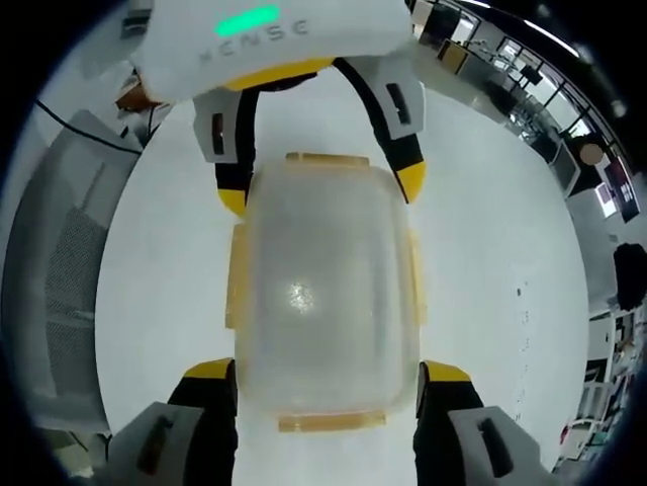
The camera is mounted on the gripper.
Q: the depth at pixel (x=304, y=434)?
A. 13.9 cm
B. 3.8 cm
C. 5.8 cm
D. 9.0 cm
A: A
Q: Along the viewing direction, how far away is pixel (x=209, y=261)?
A. 45.9 cm
B. 11.4 cm
C. 28.9 cm
D. 18.2 cm
A: D
Q: How far away from the viewer does pixel (x=430, y=175) sit?
A. 24.3 cm
B. 15.5 cm
A: A
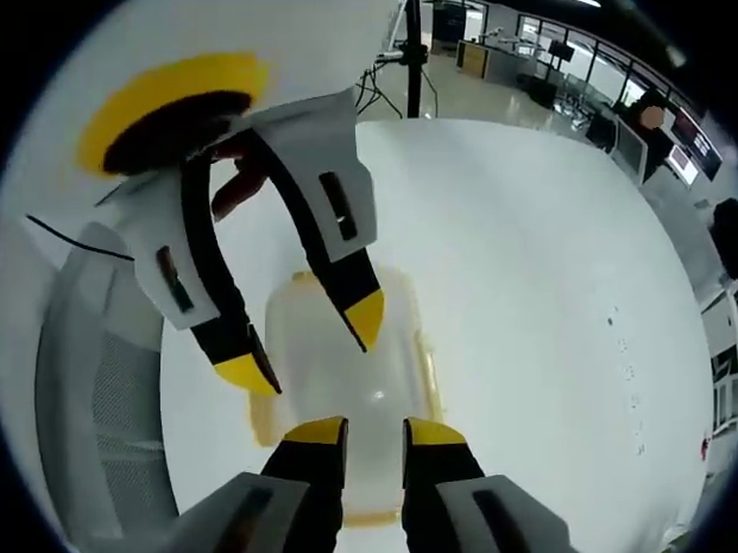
Q: the depth at pixel (x=563, y=252)?
A. 26.5 cm
B. 18.0 cm
A: A
Q: Along the viewing direction, how far away is pixel (x=289, y=367)?
A. 43.0 cm
B. 10.8 cm
C. 85.9 cm
D. 21.6 cm
A: D
Q: How far away from the viewer does pixel (x=317, y=309) sit?
A. 6.7 cm
B. 24.4 cm
C. 10.4 cm
D. 15.9 cm
A: B
